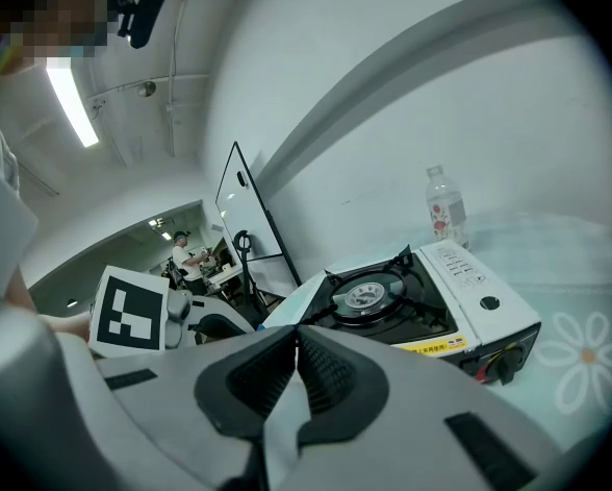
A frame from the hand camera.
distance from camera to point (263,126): 0.908 m.
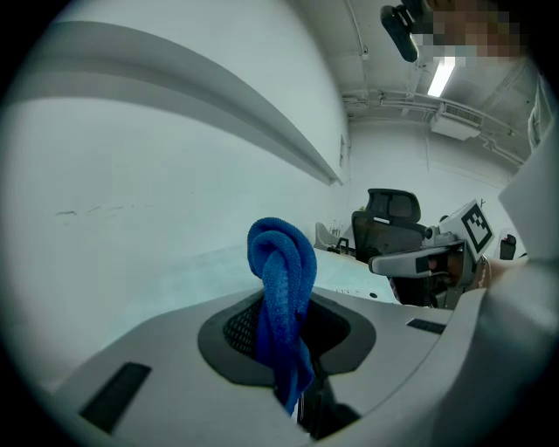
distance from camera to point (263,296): 0.082 m.
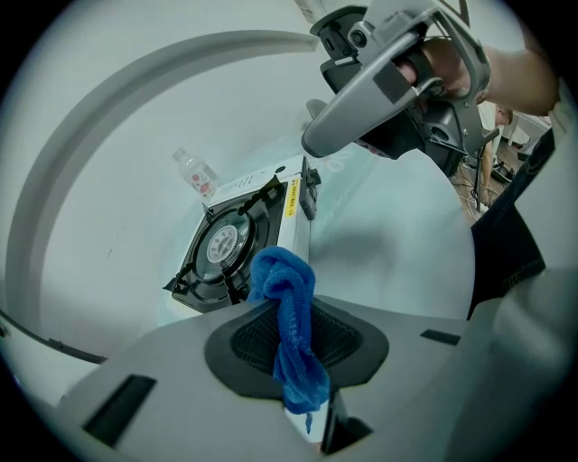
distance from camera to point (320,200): 0.282 m.
